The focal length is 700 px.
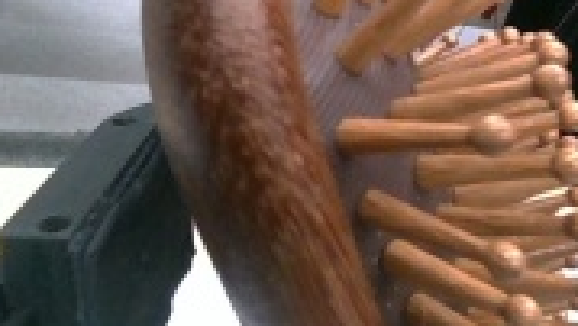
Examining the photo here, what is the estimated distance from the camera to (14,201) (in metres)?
0.339

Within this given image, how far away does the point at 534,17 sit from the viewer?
4.309 ft

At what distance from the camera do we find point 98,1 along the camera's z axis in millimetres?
1849

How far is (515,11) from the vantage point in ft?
4.380

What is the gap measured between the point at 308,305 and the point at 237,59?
0.76 inches

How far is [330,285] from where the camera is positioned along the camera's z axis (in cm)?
5.4

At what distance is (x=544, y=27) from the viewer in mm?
1307

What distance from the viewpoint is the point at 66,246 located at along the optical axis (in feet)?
0.217

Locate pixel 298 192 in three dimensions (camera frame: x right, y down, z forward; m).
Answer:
(0.001, 0.002, 0.052)

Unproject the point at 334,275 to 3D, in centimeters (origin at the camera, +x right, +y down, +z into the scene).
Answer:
(0.4, 0.9, 5.4)

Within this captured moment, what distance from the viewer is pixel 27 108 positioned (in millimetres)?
1405

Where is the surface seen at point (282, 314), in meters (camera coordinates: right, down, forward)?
(0.000, 0.011, 0.055)

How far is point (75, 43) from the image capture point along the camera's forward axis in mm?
1647
